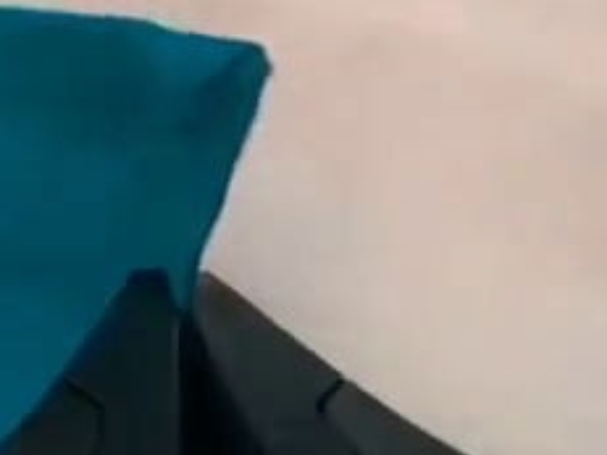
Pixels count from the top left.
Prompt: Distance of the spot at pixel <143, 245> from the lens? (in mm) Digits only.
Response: 220

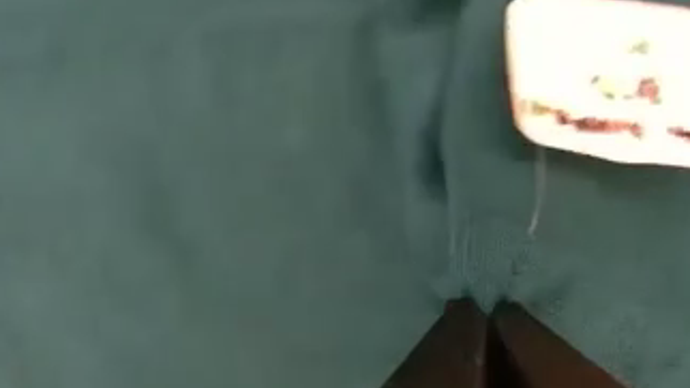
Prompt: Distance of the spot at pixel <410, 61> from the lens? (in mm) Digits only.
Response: 146

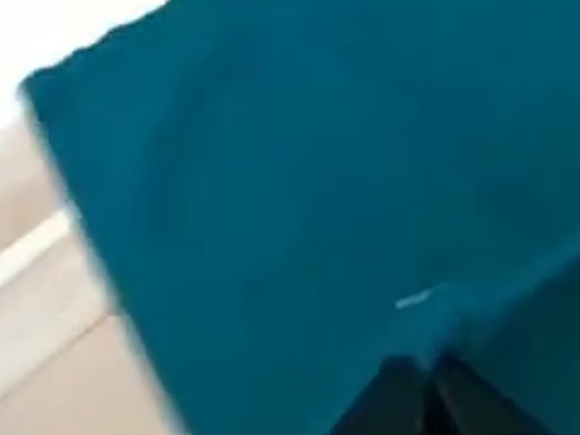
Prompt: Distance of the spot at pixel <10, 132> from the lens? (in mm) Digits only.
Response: 305

